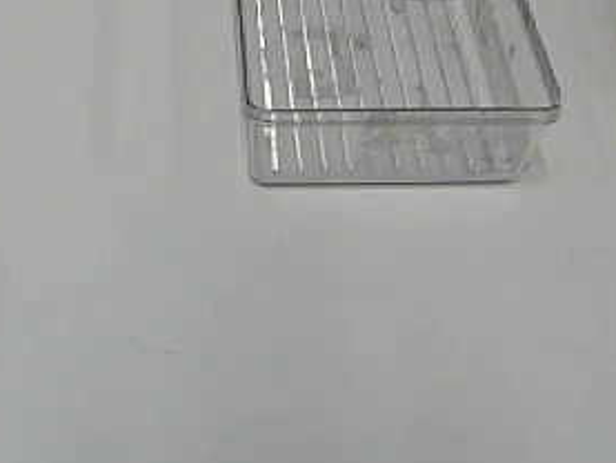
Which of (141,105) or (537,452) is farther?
(141,105)

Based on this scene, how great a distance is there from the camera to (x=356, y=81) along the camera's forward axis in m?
0.521

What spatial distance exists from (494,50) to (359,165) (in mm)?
99

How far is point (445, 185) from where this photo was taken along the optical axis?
1.582 feet

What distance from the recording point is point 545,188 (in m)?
0.488

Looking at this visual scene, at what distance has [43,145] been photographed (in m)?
0.473

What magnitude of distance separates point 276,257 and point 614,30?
23.2cm

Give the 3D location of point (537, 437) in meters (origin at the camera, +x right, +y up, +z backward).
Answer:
(0.082, -0.074, -0.406)

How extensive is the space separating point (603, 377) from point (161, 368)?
167 mm

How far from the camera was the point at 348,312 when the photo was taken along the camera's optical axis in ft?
1.421

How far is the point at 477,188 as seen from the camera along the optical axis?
484 millimetres

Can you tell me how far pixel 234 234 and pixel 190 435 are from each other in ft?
0.310

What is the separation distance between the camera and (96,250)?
44.0 centimetres

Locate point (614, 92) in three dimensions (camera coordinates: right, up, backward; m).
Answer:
(0.146, 0.066, -0.532)

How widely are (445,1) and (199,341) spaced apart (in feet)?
0.803

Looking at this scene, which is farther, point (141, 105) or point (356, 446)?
point (141, 105)

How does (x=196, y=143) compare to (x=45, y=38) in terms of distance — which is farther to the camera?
(x=45, y=38)

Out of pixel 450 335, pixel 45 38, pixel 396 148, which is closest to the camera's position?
pixel 450 335

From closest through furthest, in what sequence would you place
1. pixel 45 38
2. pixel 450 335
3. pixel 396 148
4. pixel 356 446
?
1. pixel 356 446
2. pixel 450 335
3. pixel 396 148
4. pixel 45 38

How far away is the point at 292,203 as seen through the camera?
1.531 ft

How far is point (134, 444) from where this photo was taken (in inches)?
15.24

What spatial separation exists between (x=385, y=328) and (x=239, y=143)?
113mm

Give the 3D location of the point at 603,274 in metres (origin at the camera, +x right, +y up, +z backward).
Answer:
(0.121, -0.018, -0.458)
